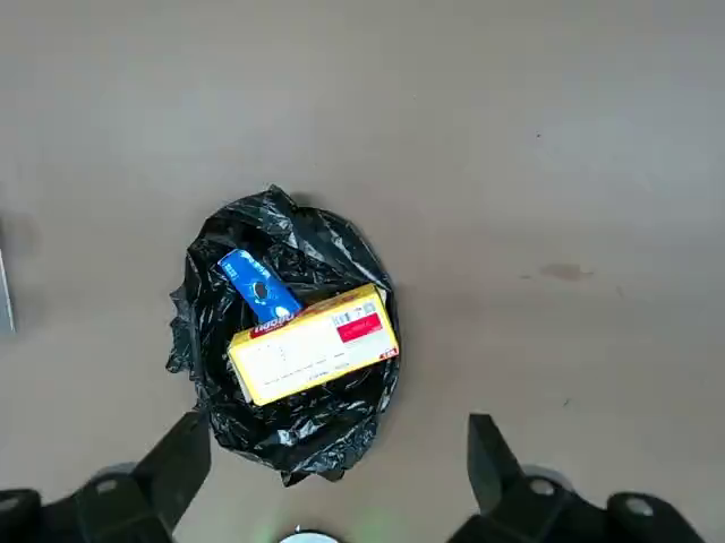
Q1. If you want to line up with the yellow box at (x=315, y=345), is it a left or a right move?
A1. Left

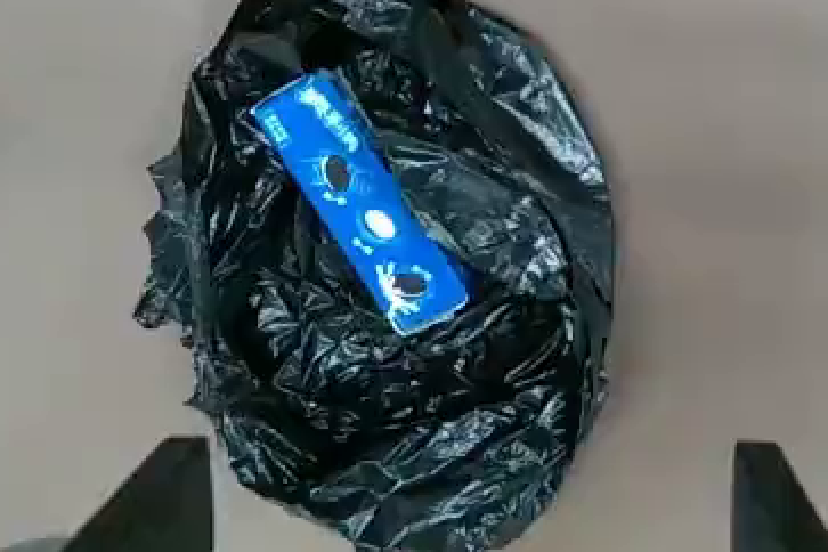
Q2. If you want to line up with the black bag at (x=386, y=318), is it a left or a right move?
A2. Left

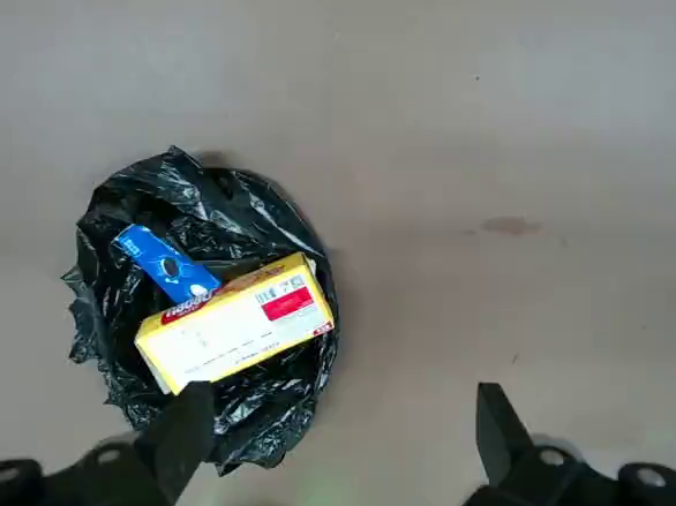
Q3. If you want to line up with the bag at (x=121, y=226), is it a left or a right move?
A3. Left

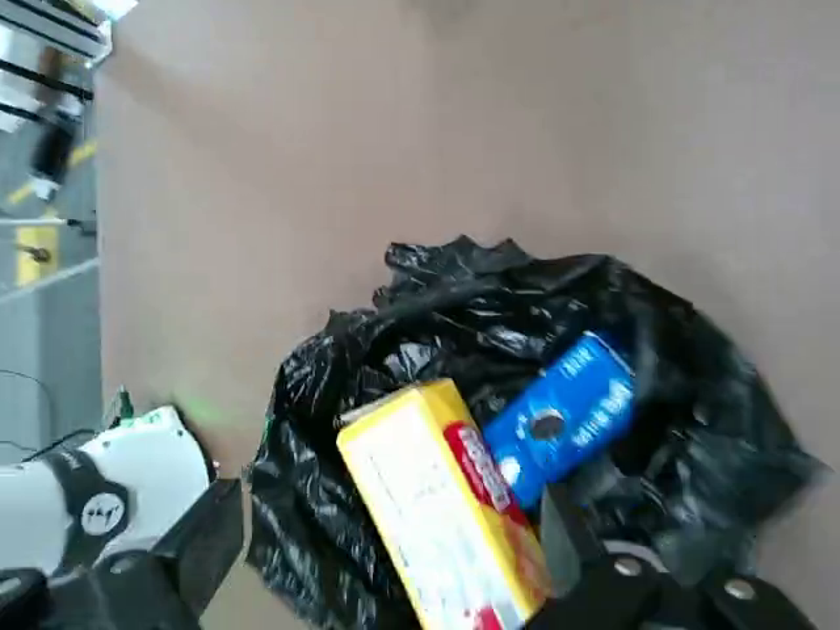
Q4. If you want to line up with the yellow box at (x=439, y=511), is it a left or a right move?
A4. Right

